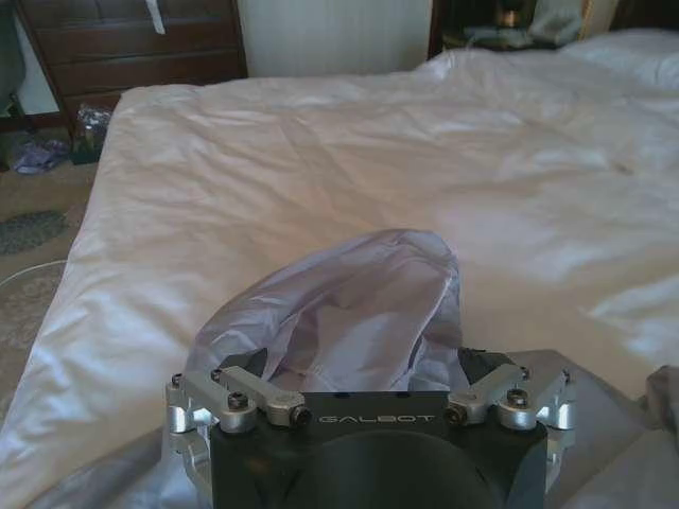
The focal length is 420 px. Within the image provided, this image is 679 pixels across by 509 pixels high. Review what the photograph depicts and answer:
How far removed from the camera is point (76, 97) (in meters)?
2.504

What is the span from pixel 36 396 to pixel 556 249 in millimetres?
711

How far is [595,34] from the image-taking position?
2.007m

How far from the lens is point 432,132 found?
1057 mm

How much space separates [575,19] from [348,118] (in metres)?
1.592

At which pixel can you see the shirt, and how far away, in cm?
[350,309], 39.8 cm

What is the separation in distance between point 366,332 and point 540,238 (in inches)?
17.02

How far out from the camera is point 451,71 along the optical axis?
1.534 meters

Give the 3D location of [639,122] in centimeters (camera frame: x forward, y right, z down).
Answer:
(90.8, 65.2, -30.1)

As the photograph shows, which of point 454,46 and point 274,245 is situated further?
point 454,46

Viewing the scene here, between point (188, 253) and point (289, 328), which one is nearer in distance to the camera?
point (289, 328)

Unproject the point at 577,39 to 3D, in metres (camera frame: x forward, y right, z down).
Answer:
(1.960, 1.117, -1.043)

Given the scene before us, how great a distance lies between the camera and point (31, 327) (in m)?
1.377

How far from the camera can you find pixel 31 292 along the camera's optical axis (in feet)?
4.997

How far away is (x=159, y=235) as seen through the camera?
0.668 meters

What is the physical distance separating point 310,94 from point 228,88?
27.9 cm

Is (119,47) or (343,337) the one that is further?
(119,47)

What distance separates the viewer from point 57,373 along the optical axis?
0.471 meters
